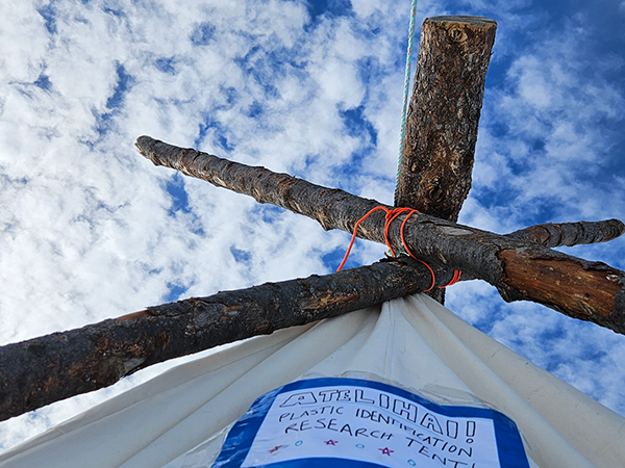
Q1. Which one's nearer, the long tree branch at (571,233) or the point at (400,250)?
[A] the long tree branch at (571,233)
[B] the point at (400,250)
A1. [B]

Q2. For this image, determine the depth of the orange rope at (401,233).
[A] 18.5ft
[B] 3.9ft
[C] 40.1ft
[D] 8.5ft
A2. [B]

Q3. what depth is the point at (146,342) at
[A] 1.7ft
[B] 2.8ft
A3. [B]

Q4. The wooden pole at (445,115) — depth?
[A] 8.1ft
[B] 4.1ft
[C] 5.7ft
[D] 11.4ft
A4. [B]

Q5. Where along the depth axis is the point at (457,186), counting from the camera?
[A] 2.2ft
[B] 4.3ft
[C] 16.9ft
[D] 8.5ft
A5. [B]

Q6. The long tree branch at (571,233) to the wooden pole at (445,115), how far?
[A] 6.3ft
[B] 3.5ft
[C] 1.9ft
A6. [C]

Q7. Work out how far the orange rope at (401,233) is from the point at (146,342).
[A] 1.7ft
[B] 2.7ft
[C] 6.9ft
[D] 4.3ft
A7. [A]

Q8. What's the z-distance of the point at (502,257) from the camera?
[A] 3.3ft
[B] 6.6ft
[C] 4.6ft
A8. [A]

